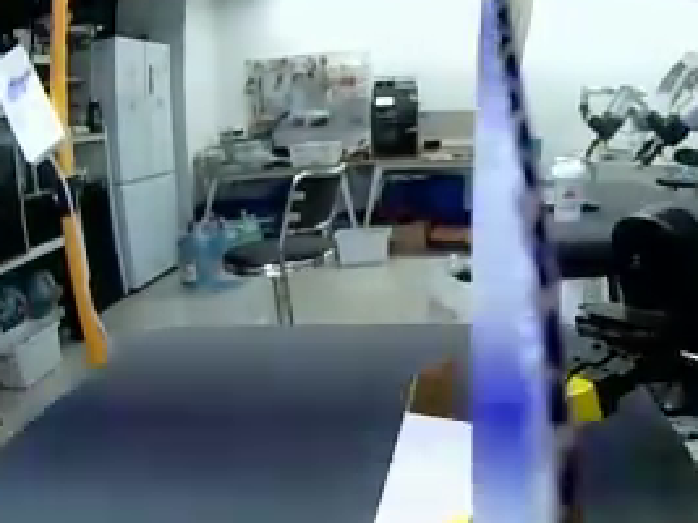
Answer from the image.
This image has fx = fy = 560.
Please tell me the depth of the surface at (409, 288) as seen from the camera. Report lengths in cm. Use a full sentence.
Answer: Seen from the camera, the surface at (409, 288) lies at a depth of 350.3 cm.
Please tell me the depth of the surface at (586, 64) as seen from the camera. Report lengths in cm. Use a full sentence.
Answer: Seen from the camera, the surface at (586, 64) lies at a depth of 435.8 cm.
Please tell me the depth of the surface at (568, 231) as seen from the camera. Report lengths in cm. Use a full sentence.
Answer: Seen from the camera, the surface at (568, 231) lies at a depth of 129.1 cm.
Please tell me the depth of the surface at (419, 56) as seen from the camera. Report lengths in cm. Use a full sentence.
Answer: Seen from the camera, the surface at (419, 56) lies at a depth of 466.0 cm.
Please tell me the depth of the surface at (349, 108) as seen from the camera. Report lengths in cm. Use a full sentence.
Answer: Seen from the camera, the surface at (349, 108) lies at a depth of 485.9 cm.
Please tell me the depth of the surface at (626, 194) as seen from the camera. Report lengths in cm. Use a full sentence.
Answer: Seen from the camera, the surface at (626, 194) lies at a depth of 177.6 cm.
